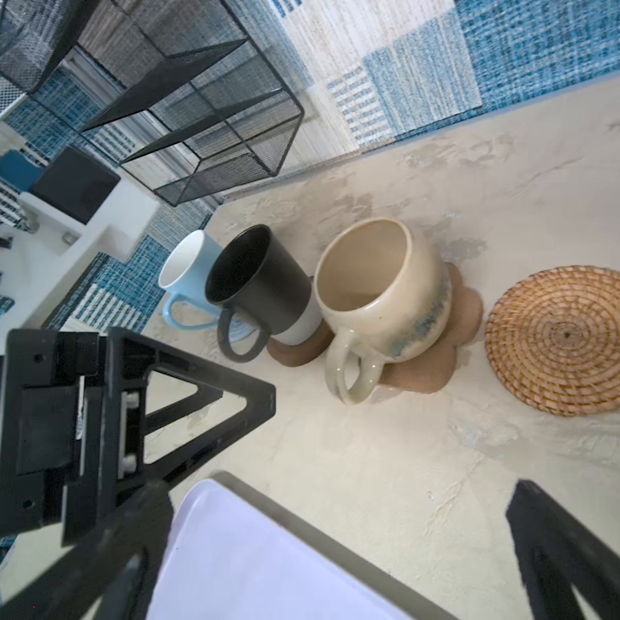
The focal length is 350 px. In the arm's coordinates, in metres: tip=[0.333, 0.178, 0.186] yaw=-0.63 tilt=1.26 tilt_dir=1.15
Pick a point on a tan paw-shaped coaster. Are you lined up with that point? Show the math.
Tan paw-shaped coaster: pixel (423, 375)
Spot straight below the gripper: (499, 572)
Gap right in the image ≈ -0.019 m
Gap up in the image ≈ 0.123 m
Image right, in the arm's axes = (cos(yaw), sin(yaw)) = (cos(-0.63), sin(-0.63)) = (0.808, -0.589)
Image up, in the arm's axes = (-sin(yaw), cos(yaw)) = (0.589, 0.808)
Move = gap right × image right + gap up × image up = -0.019 × (0.808, -0.589) + 0.123 × (0.589, 0.808) = (0.057, 0.111) m
Target = tip + move = (0.333, 0.178) + (0.057, 0.111) = (0.390, 0.289) m
Distance to move = √(0.057² + 0.111²) = 0.125 m
Lined up (within 0.02 m)? 0.125 ≥ 0.02, so no
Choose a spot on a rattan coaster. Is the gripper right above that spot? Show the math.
Rattan coaster: pixel (578, 341)
Spot straight below the gripper: (499, 572)
Gap right in the image ≈ 0.089 m
Gap up in the image ≈ 0.112 m
Image right, in the arm's axes = (cos(yaw), sin(yaw)) = (cos(-0.63), sin(-0.63)) = (0.808, -0.589)
Image up, in the arm's axes = (-sin(yaw), cos(yaw)) = (0.589, 0.808)
Move = gap right × image right + gap up × image up = 0.089 × (0.808, -0.589) + 0.112 × (0.589, 0.808) = (0.138, 0.038) m
Target = tip + move = (0.333, 0.178) + (0.138, 0.038) = (0.471, 0.216) m
Distance to move = √(0.138² + 0.038²) = 0.143 m
Lined up (within 0.02 m)? 0.143 ≥ 0.02, so no
